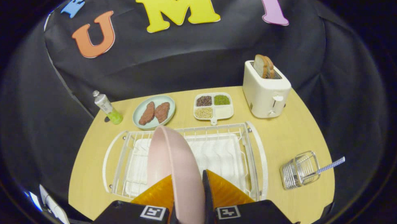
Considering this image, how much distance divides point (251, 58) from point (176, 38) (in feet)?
1.316

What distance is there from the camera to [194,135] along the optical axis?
0.444 metres

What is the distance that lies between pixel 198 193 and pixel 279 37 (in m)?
0.808

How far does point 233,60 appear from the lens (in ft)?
2.040

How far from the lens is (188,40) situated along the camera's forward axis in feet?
1.769

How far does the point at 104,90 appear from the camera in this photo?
27.41 inches

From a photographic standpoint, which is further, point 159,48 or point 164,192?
point 159,48

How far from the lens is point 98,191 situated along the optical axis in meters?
0.303

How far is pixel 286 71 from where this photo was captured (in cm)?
64.5

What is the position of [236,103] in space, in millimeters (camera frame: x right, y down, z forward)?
(164, -42, 555)

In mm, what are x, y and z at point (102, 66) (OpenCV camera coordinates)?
(-552, -321, 558)

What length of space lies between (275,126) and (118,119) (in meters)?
0.686

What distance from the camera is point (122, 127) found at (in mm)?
546

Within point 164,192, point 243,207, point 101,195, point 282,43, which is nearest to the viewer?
point 243,207

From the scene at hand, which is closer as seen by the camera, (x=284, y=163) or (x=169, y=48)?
(x=284, y=163)

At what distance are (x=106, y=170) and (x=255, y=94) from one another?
26.07 inches

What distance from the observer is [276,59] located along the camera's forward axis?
0.600 metres
